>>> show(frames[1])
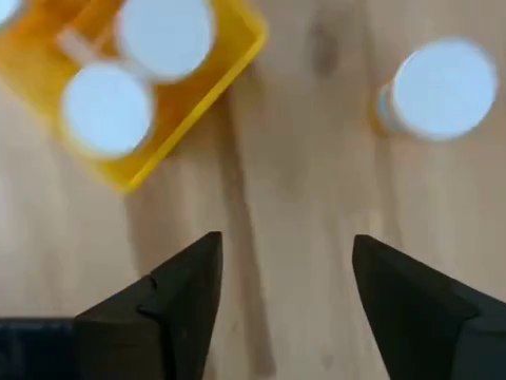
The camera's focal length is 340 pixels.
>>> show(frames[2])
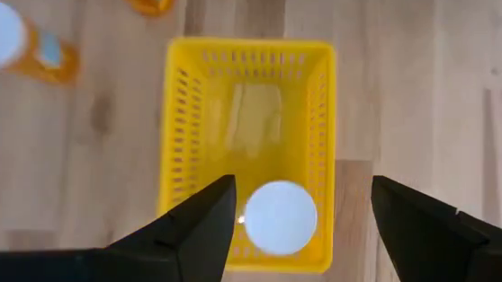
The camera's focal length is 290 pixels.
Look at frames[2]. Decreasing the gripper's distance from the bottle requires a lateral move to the left.
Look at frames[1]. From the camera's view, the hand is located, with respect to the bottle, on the left.
